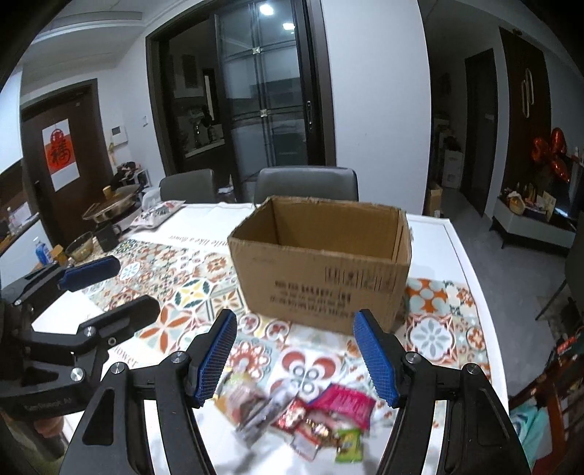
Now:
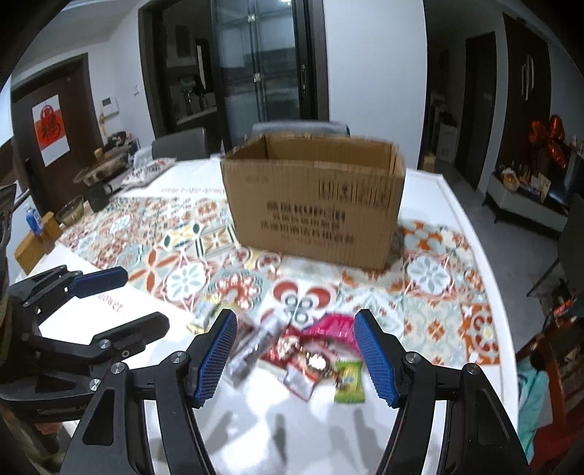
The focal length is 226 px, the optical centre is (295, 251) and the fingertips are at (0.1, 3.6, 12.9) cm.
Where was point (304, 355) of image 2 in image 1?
[310, 425]
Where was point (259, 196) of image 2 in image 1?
[267, 275]
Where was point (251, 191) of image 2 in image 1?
[258, 269]
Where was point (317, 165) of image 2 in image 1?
[323, 253]
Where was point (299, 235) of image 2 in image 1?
[306, 309]
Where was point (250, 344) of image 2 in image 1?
[261, 413]
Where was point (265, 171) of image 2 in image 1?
[272, 254]
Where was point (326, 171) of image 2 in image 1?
[333, 259]
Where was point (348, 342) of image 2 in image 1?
[349, 415]
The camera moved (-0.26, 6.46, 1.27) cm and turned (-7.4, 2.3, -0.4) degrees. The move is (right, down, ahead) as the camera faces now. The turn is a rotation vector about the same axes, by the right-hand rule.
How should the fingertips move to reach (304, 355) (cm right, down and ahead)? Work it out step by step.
Same point in image 1: (310, 425)
Lens distortion: too large to triangulate
Depth ≈ 21.6 cm
Right of the camera ≈ 1.0 cm
Down from the camera ≈ 10.7 cm
Offset = (right, down, depth) − fingertips = (1.0, 10.7, 21.6) − (0.1, 3.6, 12.9) = (0.9, 7.1, 8.7) cm
Would closing now pinch that exact spot? no
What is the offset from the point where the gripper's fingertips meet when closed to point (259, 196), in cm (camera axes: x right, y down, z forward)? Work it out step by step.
Same point in image 1: (267, 275)
Lens distortion: small
Corrected for the turn = (267, 275) rotated by (7.4, -2.3, 0.4) degrees = (258, 246)
Parallax in y = 246 − 196 = 50 px
Pixels from centre = 246 − 251 = -5 px
Depth = (focal length × move down − pixels from centre × move ahead) / parallax = (226 × 6.46 − (-5) × 1.27) / 50 = (1459.96 − (-6.35)) / 50 = 1466.31 / 50 = 29.3 cm
Right of the camera ≈ -4.8 cm
Down from the camera ≈ -7.4 cm
Offset = (right, down, depth) − fingertips = (-4.8, -7.4, 29.3) − (0.1, 3.6, 12.9) = (-4.9, -11.0, 16.4) cm
Would closing now pinch that exact spot? no
